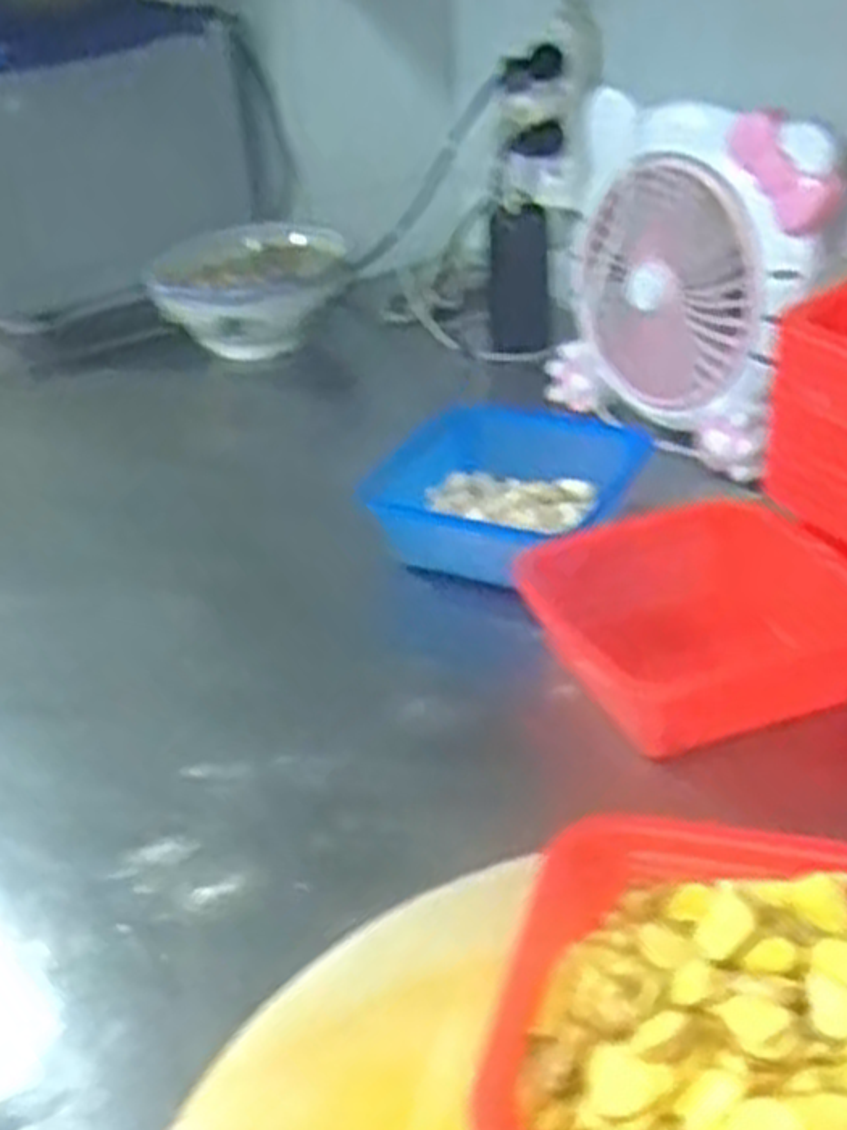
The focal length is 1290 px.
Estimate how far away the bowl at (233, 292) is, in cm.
135.0
